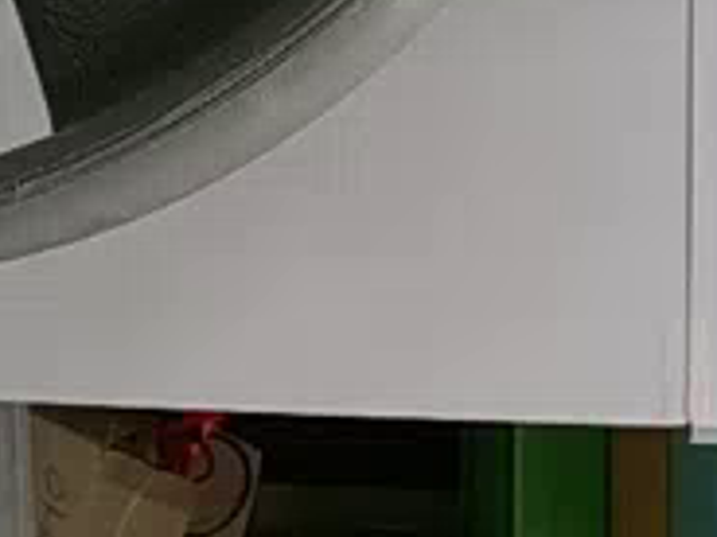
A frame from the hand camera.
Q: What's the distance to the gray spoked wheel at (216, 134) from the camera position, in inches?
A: Around 4.4in.
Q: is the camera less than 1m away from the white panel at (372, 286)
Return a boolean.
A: true
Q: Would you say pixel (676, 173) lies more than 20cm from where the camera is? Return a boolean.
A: true
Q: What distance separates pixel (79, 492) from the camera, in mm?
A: Pixel (79, 492) sits about 785mm away.
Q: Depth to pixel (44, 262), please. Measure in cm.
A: Depth: 44.1cm.
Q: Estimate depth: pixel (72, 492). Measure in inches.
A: About 30.9in from the camera.
